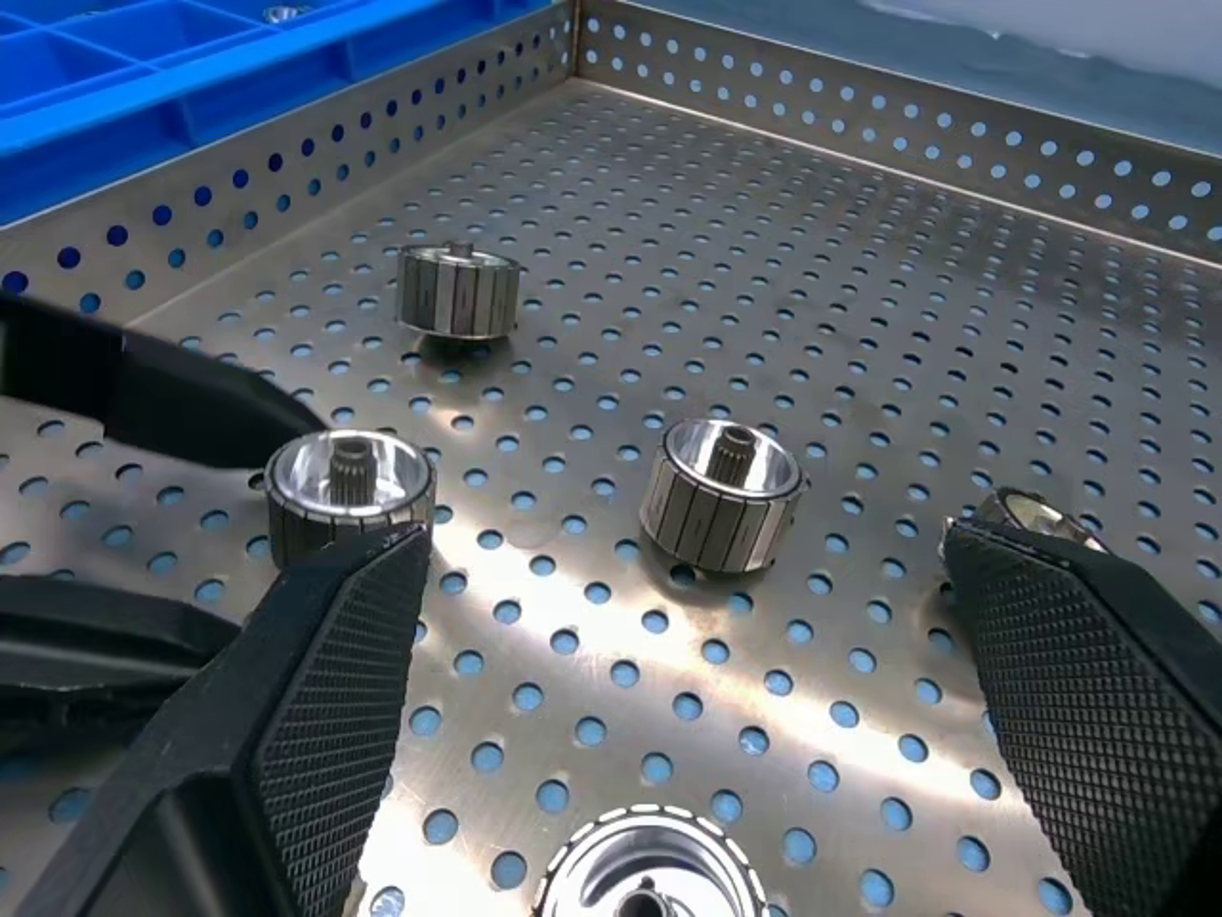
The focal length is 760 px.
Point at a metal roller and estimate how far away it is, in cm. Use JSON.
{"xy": [722, 491], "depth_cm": 19.0}
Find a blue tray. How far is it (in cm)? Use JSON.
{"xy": [96, 113], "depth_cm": 23.3}
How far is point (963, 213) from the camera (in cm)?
39.1
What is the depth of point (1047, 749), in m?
0.079
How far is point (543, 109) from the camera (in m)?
0.434
